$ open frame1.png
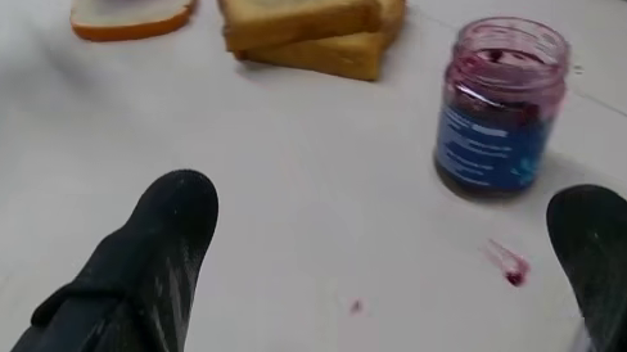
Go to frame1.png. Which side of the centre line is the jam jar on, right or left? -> right
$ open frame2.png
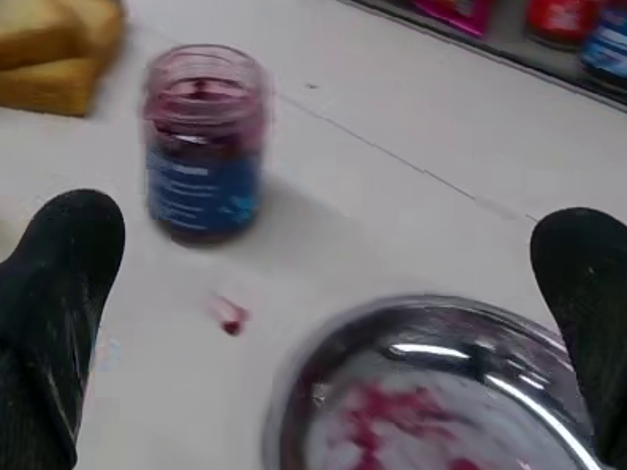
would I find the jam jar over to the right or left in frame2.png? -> left
